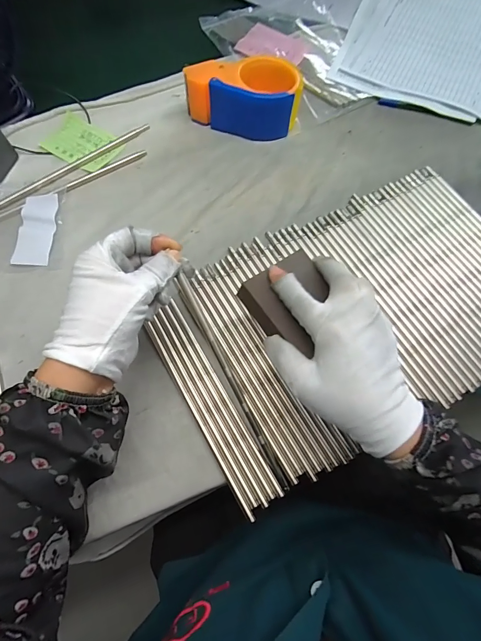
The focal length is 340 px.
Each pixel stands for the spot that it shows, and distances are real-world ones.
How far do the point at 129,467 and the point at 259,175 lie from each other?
36.1cm

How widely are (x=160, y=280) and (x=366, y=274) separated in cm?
23.4

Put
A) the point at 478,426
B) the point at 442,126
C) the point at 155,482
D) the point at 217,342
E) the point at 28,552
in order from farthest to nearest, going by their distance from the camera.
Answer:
the point at 478,426
the point at 442,126
the point at 217,342
the point at 155,482
the point at 28,552

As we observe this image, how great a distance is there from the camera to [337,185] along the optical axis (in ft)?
1.381

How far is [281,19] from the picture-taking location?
529mm

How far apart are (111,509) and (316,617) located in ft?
0.629

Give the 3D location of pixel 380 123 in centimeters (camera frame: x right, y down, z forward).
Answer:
(18.9, -26.7, 46.2)

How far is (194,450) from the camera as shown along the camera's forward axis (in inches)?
12.34

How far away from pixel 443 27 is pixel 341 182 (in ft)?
1.097

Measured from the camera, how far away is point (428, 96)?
470mm

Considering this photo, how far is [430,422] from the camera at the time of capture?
246 mm

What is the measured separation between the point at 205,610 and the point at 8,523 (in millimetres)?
128

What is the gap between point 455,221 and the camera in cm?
39.2

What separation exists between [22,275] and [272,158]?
0.331 m

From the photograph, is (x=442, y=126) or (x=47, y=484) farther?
(x=442, y=126)

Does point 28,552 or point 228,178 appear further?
point 228,178

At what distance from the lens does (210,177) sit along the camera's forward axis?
429 millimetres

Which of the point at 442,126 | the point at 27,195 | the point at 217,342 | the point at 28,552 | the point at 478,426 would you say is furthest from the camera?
the point at 478,426

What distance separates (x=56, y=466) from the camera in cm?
20.9

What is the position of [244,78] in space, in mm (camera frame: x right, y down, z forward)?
(5, -300, 423)

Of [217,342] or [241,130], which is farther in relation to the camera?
[241,130]

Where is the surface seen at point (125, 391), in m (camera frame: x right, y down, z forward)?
(-0.113, 0.070, 0.335)

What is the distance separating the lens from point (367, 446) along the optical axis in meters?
0.244
